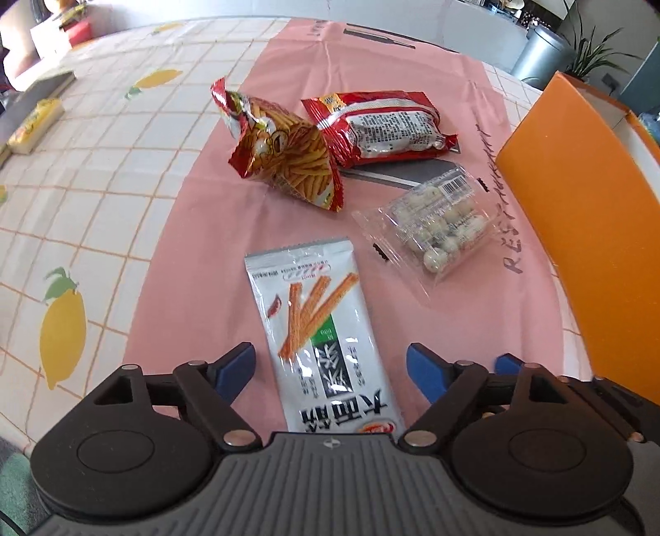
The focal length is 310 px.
distance from camera to the lemon-print tablecloth at column 83, row 198? -> Roughly 18.1 cm.
Where in the image do you see a red chip bag, and how far from the camera (in cm)? -> column 285, row 153, 15.9 cm
Point to the white stick-snack packet, then give the depth in cm. -> column 326, row 342, 15.6 cm
What is the distance between the camera and the red-white packet at column 384, row 128? -> Roughly 21.0 cm.
